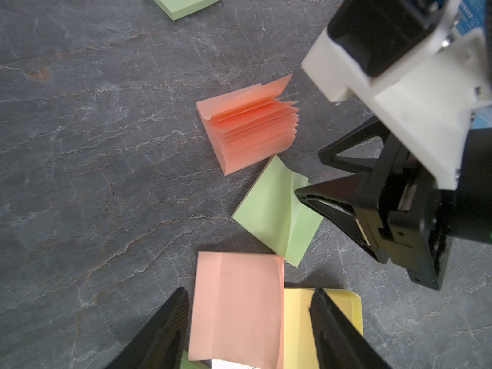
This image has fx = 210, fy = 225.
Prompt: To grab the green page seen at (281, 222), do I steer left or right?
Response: Right

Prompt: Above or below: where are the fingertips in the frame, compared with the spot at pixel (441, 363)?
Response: Above

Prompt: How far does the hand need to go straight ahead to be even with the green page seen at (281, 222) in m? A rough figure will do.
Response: 0.11 m

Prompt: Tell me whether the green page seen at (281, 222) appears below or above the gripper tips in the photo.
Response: Above

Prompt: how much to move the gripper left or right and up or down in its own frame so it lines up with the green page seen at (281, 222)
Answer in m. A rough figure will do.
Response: Right by 0.04 m / down by 0.04 m

